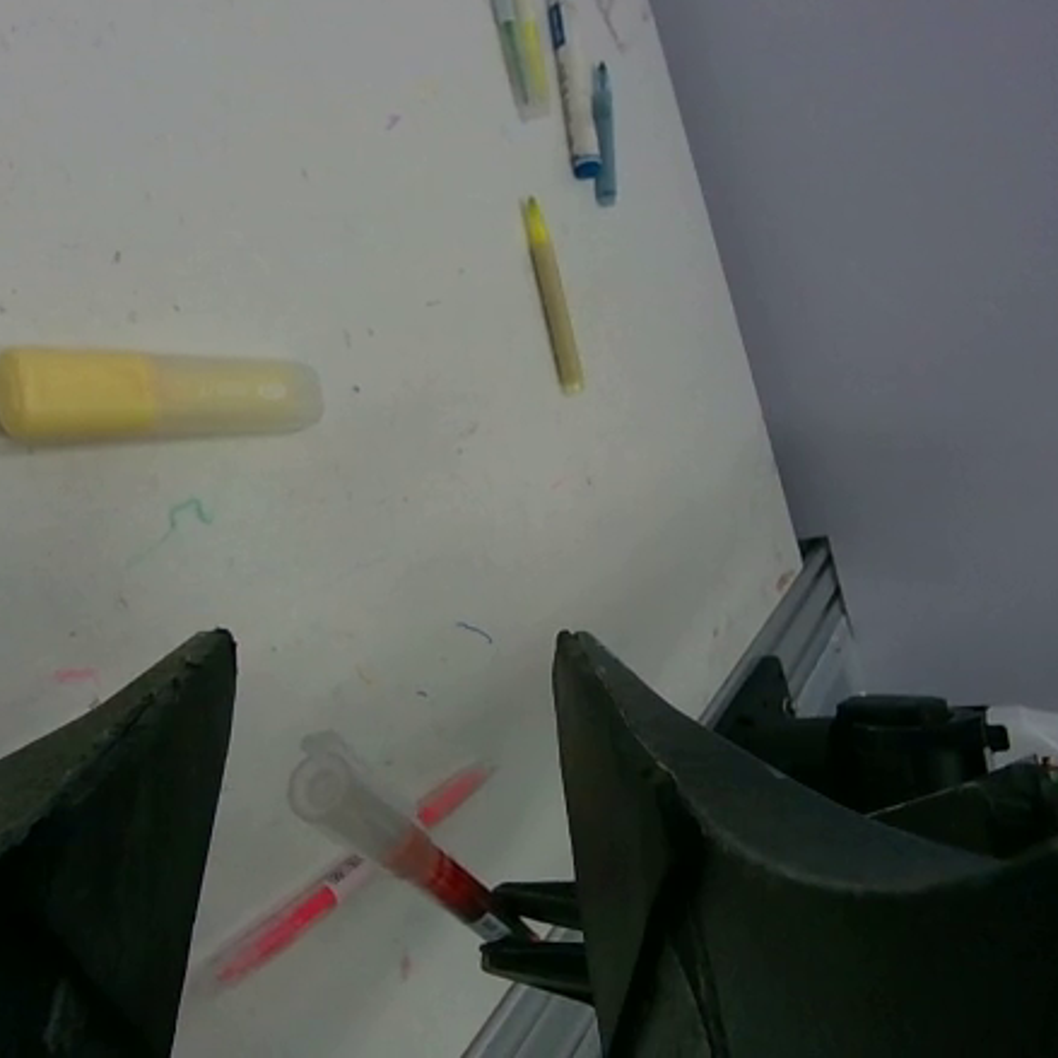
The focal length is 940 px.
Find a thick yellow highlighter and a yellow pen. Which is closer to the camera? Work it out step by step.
Thick yellow highlighter: pixel (54, 396), depth ≈ 24.5 cm
Yellow pen: pixel (536, 83), depth ≈ 52.5 cm
Comparison: 24.5 < 52.5
Answer: thick yellow highlighter
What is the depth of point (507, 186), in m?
0.488
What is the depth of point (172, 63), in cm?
31.9
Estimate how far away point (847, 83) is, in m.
0.694
